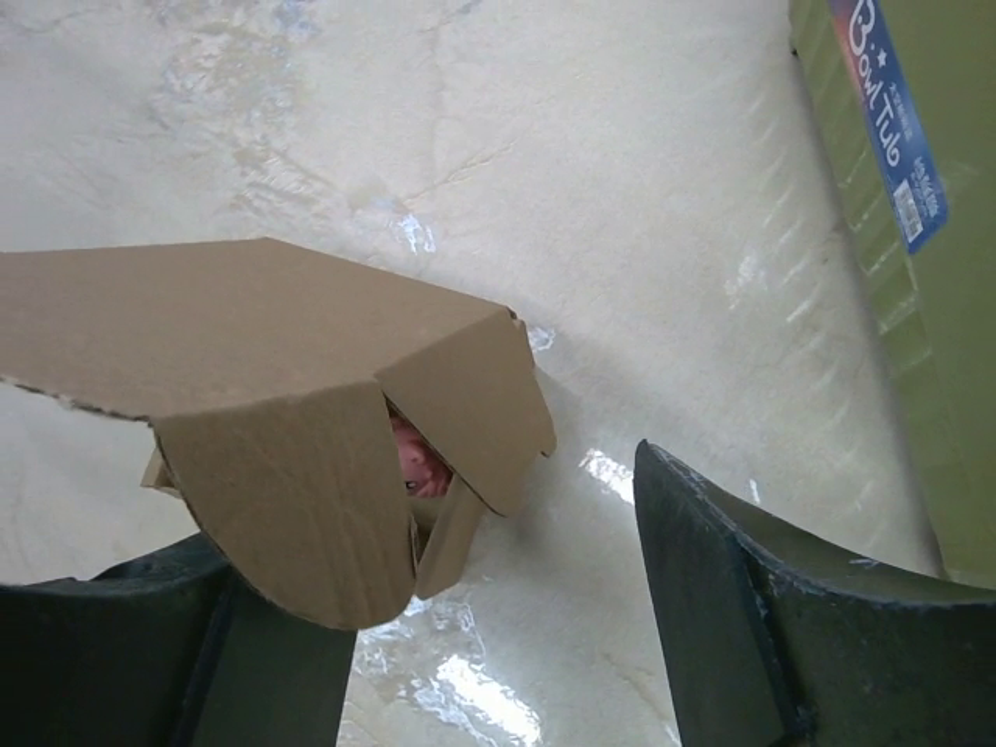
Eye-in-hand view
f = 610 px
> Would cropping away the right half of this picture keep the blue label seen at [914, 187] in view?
no
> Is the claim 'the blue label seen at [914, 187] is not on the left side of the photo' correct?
yes
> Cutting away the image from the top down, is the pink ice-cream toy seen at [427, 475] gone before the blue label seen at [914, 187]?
no
